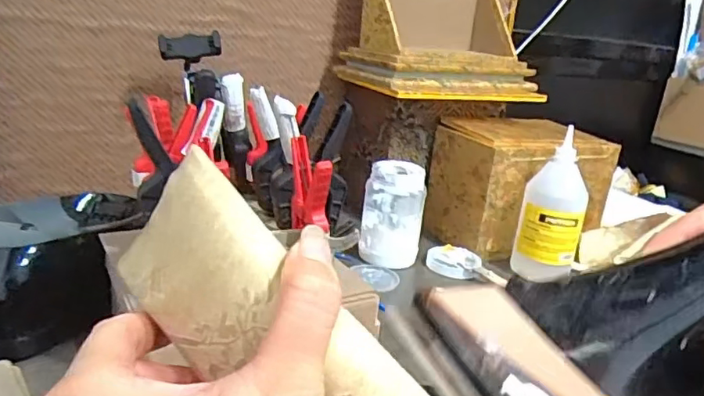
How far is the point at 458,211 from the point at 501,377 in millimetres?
609

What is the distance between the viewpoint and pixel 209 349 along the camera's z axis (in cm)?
20.1

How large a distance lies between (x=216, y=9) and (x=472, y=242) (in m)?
0.482

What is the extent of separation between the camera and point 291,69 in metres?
0.870

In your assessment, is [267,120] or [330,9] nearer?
[267,120]

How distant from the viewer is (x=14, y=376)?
13.01 inches

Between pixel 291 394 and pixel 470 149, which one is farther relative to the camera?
pixel 470 149

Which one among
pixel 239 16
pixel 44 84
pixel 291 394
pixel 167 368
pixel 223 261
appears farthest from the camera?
pixel 239 16

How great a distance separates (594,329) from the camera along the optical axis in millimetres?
208

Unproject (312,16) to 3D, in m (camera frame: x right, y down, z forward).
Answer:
(-0.060, -0.274, 0.848)

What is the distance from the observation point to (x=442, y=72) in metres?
0.788

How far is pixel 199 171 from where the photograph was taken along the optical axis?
8.03 inches

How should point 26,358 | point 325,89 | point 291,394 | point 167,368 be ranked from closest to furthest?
point 291,394 → point 167,368 → point 26,358 → point 325,89

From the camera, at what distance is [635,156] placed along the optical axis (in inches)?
57.13

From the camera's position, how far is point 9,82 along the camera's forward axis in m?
0.702

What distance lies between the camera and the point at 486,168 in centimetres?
74.1

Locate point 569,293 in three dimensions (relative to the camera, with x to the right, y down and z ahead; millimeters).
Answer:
(83, 36, 215)

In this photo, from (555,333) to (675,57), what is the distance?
1.452 m

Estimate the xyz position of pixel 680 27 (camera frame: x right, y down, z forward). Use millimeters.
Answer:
(849, -439, 1449)

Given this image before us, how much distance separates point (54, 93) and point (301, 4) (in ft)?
1.191

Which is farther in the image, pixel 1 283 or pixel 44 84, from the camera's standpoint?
pixel 44 84

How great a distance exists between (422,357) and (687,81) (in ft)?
4.681

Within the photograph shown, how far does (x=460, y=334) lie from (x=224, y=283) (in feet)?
0.285
